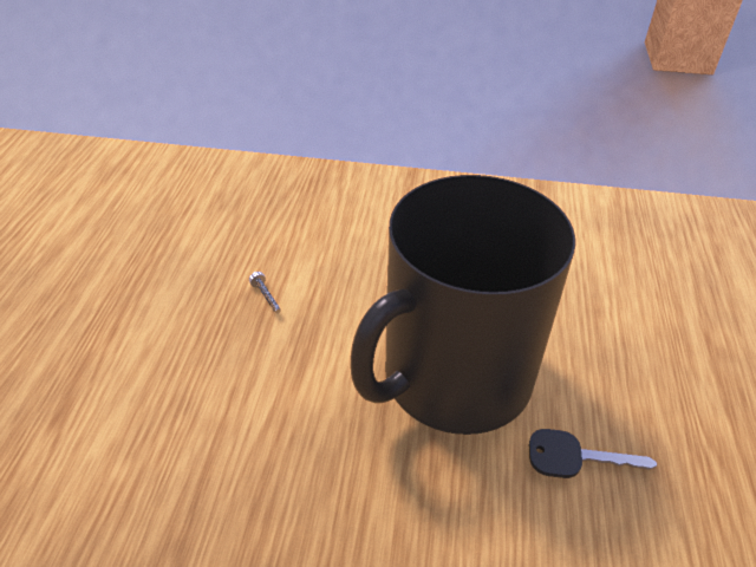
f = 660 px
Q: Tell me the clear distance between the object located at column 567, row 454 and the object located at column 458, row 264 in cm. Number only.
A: 1.2
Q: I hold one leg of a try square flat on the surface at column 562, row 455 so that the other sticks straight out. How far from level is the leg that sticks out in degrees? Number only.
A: 90
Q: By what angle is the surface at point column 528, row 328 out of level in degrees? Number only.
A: 90
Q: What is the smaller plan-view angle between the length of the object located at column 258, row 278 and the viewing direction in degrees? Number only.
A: 31
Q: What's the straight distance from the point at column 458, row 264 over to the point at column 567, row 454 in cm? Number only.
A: 10.7
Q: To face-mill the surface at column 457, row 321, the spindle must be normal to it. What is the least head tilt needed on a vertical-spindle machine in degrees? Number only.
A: 90
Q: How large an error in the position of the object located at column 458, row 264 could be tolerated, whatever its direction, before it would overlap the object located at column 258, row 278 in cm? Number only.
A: 6.5
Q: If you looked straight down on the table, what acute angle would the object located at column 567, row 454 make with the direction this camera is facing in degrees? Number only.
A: 83
